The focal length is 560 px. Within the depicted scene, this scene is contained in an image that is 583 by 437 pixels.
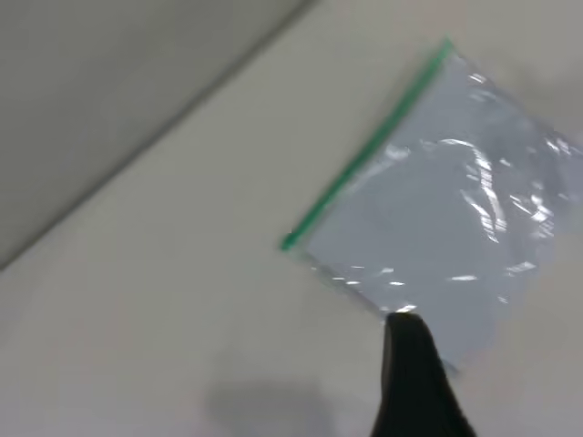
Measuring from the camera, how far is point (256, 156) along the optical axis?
2.012 feet

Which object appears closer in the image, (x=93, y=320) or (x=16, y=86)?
(x=16, y=86)

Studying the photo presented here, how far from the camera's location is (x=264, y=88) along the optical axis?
0.630 m

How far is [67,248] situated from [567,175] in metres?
0.536

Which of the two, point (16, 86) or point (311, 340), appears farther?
point (311, 340)

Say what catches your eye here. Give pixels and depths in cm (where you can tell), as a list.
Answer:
- bag [437,209]: 59.4 cm
- zipper strip [365,150]

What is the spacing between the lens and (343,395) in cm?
56.5

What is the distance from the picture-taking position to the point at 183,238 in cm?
59.4

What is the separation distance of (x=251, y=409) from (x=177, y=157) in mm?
277

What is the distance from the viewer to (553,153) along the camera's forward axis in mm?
608

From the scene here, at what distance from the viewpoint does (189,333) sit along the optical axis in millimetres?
574

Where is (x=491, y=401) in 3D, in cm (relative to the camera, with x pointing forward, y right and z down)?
(56.7, 19.5, 17.8)

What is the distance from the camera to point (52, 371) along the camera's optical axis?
56.1 cm

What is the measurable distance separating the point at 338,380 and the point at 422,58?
369 mm

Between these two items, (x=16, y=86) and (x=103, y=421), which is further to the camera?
(x=103, y=421)

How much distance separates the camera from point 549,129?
24.02 inches

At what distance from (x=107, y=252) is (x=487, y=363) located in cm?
41.0

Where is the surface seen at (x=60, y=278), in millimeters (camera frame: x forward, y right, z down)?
(583, -246, 55)
